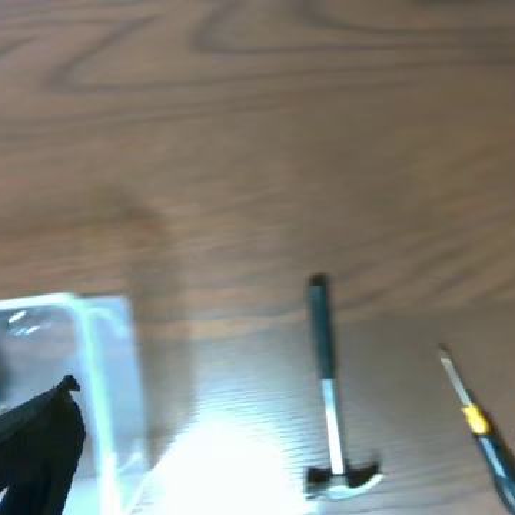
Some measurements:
[request] If this picture were projected onto a translucent screen, which side would the container at (43, 336) be on for someone watching from behind it: left or right?
[reply] right
[request] Does moving the hammer at (336, 484) a short way to the right in the image take it farther from the screwdriver at (501, 464)?
[reply] no
[request] Tapping the screwdriver at (501, 464) on its right side as the camera sees it: will that move the screwdriver at (501, 464) away from the hammer at (336, 484)?
[reply] no
